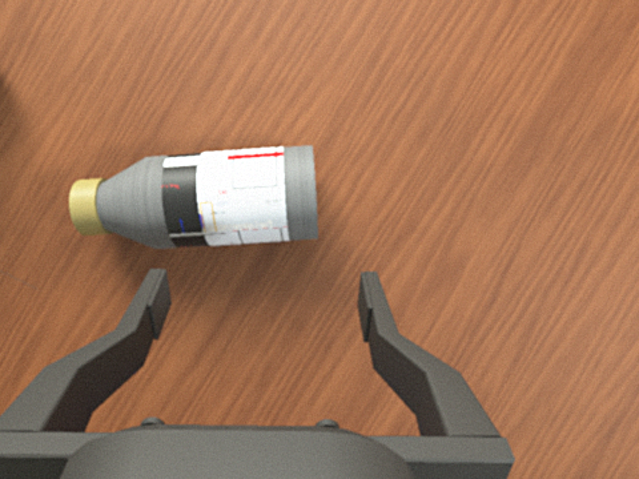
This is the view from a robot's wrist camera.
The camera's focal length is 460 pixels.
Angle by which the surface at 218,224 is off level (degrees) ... 36°
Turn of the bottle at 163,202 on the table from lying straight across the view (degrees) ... 4°
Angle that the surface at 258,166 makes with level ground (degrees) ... 30°
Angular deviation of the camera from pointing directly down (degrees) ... 1°
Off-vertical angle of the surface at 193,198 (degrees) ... 86°
